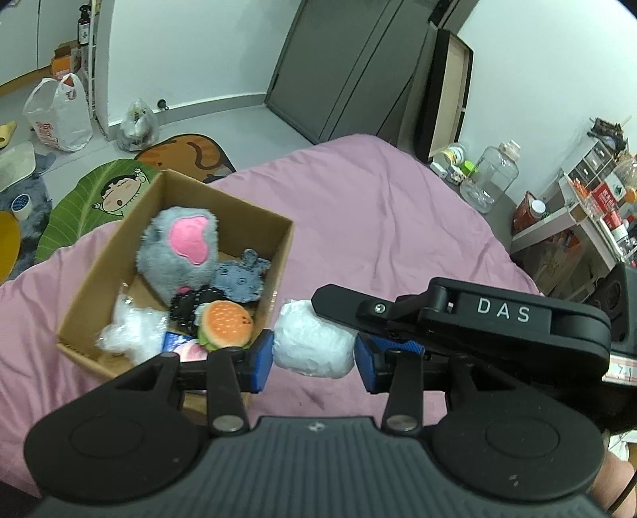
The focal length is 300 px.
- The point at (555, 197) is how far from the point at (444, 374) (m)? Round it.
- 1.05m
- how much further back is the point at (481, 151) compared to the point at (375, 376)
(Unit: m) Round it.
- 0.84m
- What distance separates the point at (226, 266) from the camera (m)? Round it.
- 0.32m
